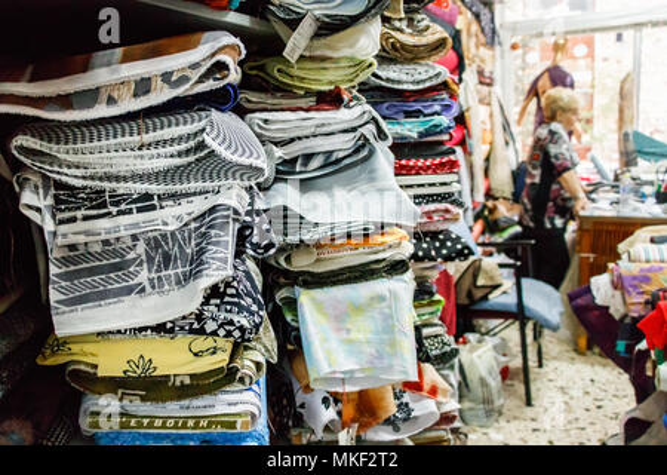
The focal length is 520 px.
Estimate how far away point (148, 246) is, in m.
0.715
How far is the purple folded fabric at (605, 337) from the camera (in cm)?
170.6
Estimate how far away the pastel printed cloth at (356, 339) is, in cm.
108.7
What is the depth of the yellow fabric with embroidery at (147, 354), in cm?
75.5
